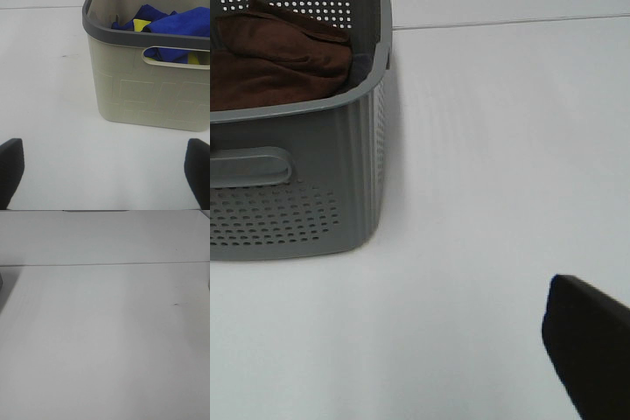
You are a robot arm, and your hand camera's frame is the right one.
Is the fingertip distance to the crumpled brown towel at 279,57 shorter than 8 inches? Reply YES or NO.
NO

